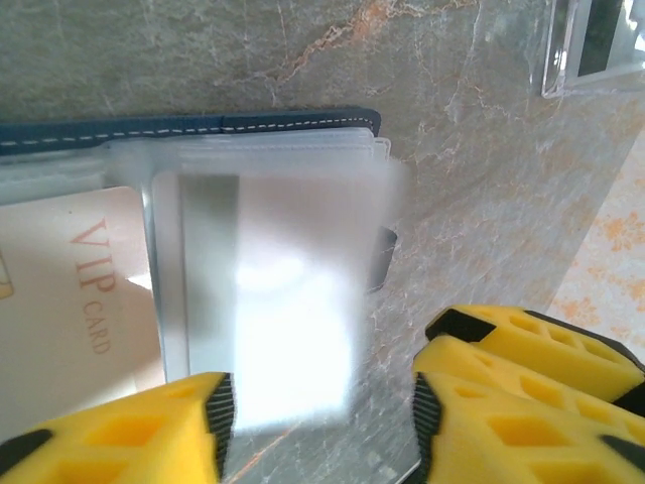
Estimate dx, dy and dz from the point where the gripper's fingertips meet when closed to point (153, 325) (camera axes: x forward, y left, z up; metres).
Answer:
(0.000, 0.040, 0.015)

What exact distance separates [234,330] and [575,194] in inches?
16.09

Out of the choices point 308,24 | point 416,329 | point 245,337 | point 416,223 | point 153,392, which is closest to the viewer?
point 153,392

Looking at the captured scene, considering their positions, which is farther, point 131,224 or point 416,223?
point 416,223

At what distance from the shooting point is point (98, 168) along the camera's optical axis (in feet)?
0.25

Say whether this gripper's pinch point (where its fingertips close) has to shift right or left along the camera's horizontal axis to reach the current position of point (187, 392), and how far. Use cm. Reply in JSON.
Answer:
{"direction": "left", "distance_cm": 2.7}

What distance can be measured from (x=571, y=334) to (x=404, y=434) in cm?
23.6

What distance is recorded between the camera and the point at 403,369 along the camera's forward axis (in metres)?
0.26

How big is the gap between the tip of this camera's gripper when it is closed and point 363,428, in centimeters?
18.4

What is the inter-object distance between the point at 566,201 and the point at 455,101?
288mm

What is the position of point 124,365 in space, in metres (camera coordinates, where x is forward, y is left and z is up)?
(0.093, 0.046, -0.029)

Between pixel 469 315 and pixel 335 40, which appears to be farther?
pixel 469 315

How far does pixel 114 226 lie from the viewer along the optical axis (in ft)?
0.26

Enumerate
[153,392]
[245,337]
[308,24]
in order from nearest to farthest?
[153,392] < [308,24] < [245,337]

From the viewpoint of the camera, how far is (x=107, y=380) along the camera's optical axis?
0.09 m

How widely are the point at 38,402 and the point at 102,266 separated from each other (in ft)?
0.11

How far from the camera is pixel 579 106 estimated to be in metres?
0.28

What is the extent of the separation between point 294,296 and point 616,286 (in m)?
0.63

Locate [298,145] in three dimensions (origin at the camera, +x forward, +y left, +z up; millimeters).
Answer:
(113, 5, 28)

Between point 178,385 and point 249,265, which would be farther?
point 249,265

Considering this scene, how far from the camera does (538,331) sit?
13.4cm

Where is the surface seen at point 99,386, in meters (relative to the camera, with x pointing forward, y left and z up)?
(0.091, 0.050, -0.033)

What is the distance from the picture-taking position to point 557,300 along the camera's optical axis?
24.59 inches

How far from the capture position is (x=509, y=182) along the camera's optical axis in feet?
0.82

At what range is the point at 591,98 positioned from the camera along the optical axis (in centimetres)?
29.5

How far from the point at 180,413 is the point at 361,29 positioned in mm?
107

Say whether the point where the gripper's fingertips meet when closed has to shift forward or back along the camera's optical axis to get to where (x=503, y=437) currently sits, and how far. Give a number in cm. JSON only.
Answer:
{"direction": "back", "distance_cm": 2.2}
